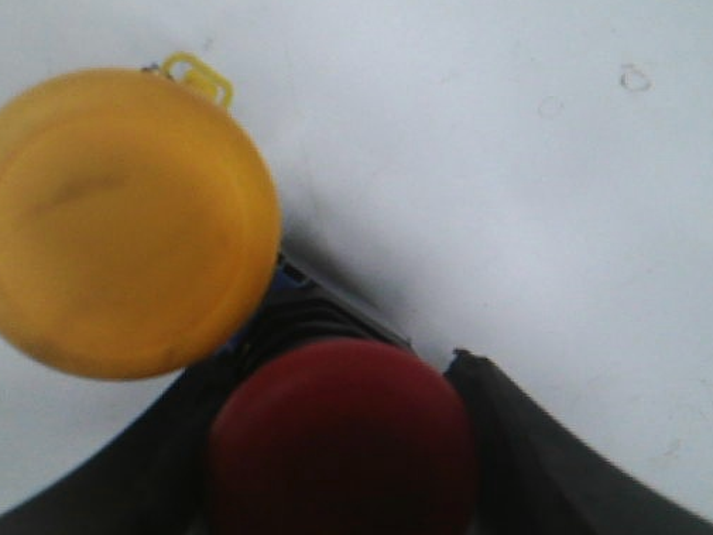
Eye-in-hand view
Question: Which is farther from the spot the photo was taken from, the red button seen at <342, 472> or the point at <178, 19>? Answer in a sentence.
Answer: In terms of distance to the camera, between the red button seen at <342, 472> and the point at <178, 19> the larger belongs to the point at <178, 19>.

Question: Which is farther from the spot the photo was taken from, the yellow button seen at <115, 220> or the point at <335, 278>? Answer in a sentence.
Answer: In terms of distance to the camera, between the yellow button seen at <115, 220> and the point at <335, 278> the larger belongs to the point at <335, 278>.

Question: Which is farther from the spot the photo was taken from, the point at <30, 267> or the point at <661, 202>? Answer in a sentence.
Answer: In terms of distance to the camera, between the point at <30, 267> and the point at <661, 202> the larger belongs to the point at <661, 202>.

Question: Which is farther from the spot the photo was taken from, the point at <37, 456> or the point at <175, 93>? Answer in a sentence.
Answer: In terms of distance to the camera, between the point at <37, 456> and the point at <175, 93> the larger belongs to the point at <37, 456>.

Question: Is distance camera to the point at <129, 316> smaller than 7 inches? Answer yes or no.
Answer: Yes.

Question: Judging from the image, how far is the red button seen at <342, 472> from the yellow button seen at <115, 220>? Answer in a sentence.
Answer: Measured point to point, the red button seen at <342, 472> and the yellow button seen at <115, 220> are 1.8 inches apart.

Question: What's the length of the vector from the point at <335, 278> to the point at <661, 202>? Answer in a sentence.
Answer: The straight-line distance between the point at <335, 278> and the point at <661, 202> is 3.5 inches.

